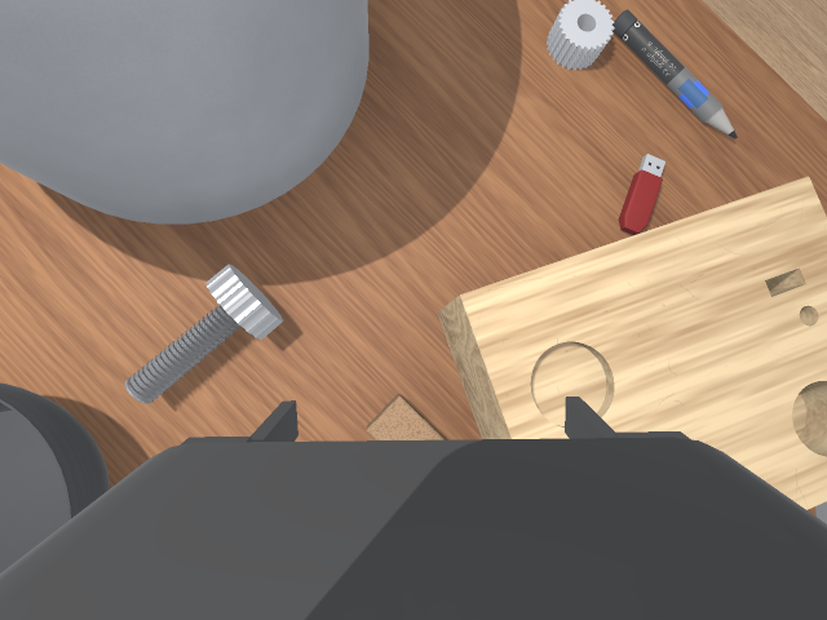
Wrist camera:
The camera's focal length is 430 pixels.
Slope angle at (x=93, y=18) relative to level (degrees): 90°
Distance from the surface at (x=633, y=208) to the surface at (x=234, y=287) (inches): 8.7 in
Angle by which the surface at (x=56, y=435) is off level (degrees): 88°
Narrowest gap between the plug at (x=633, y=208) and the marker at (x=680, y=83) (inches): 1.5 in
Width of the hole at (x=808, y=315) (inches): 0.3 in
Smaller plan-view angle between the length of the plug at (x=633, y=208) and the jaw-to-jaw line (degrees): 67°
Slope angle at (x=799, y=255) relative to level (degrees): 0°
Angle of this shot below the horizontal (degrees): 82°
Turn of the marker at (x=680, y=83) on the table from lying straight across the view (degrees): 47°
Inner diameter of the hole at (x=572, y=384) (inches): 1.4 in
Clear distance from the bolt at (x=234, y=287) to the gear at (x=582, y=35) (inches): 8.8 in
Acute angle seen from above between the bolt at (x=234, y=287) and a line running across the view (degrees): 42°
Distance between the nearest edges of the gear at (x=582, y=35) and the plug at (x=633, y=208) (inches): 2.6 in
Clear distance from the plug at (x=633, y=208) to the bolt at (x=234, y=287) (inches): 7.8 in
